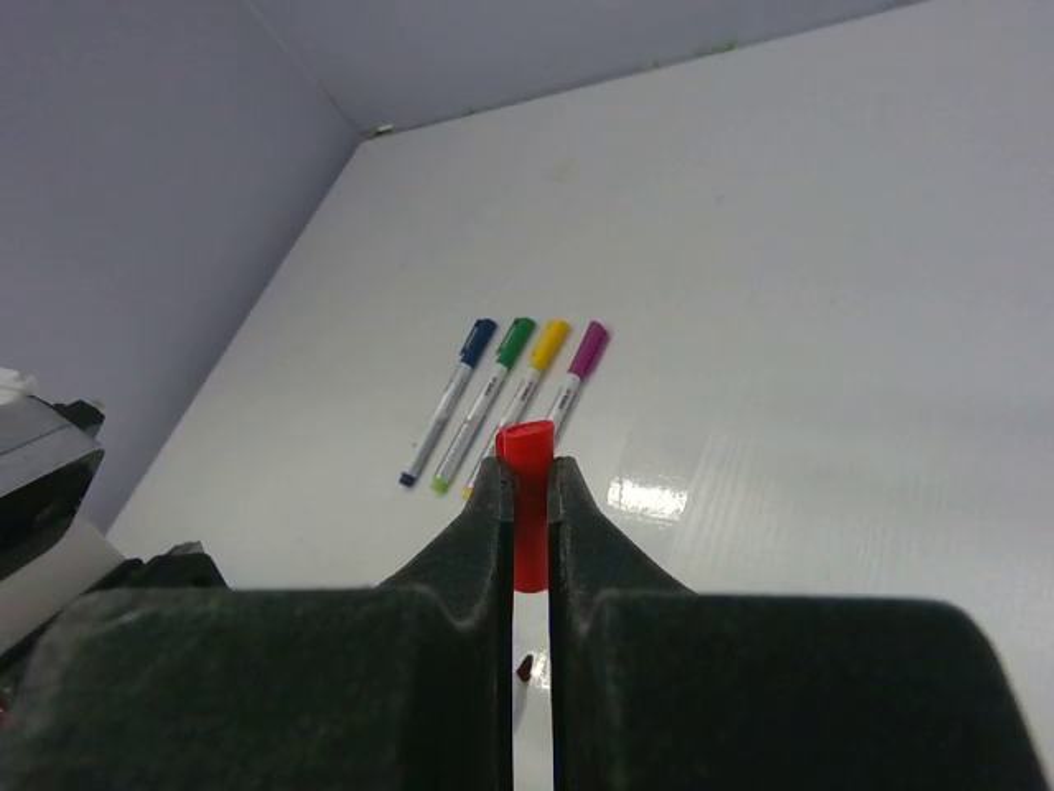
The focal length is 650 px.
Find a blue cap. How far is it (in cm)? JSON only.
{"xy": [485, 328], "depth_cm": 49.1}
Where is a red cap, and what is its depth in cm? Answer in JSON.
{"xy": [529, 444], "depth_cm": 13.9}
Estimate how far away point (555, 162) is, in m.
0.577
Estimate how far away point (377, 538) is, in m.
0.446
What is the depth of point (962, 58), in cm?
40.1
